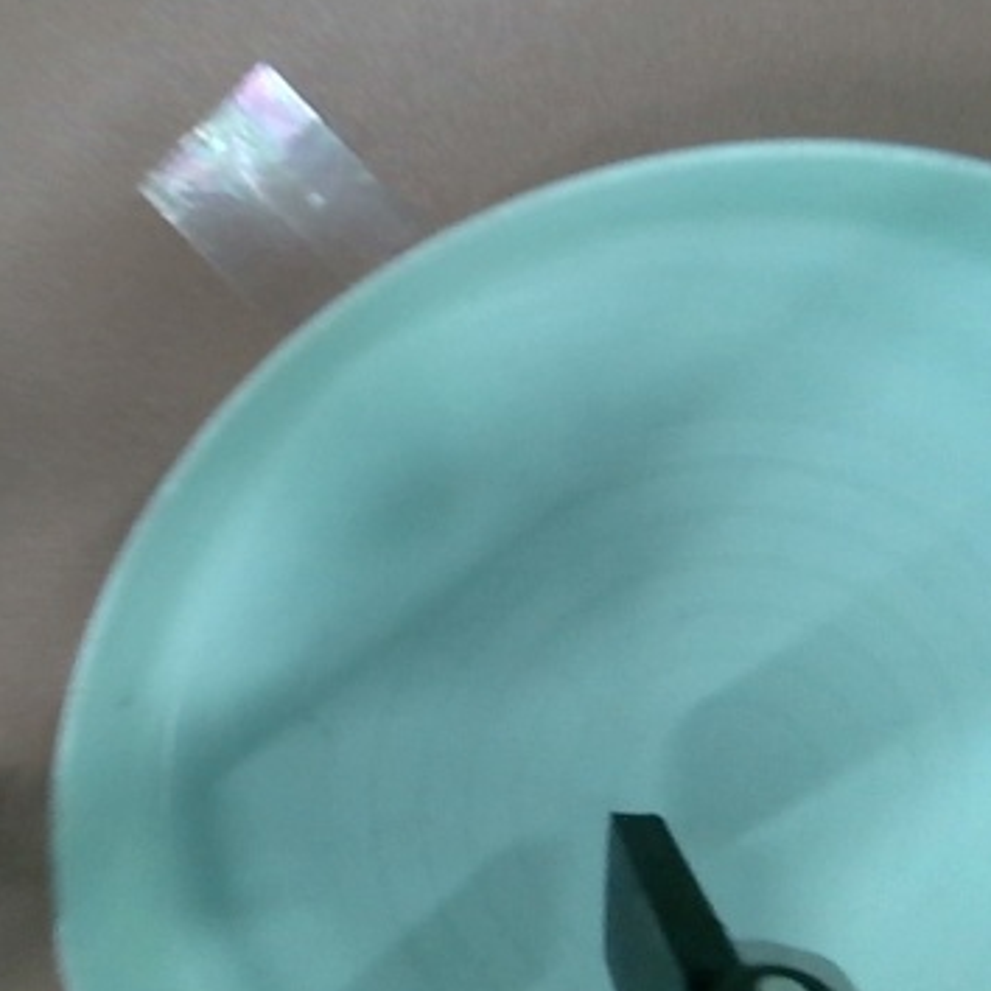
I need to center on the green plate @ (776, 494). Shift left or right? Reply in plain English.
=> The lateral correction needed for the green plate @ (776, 494) is to the right.
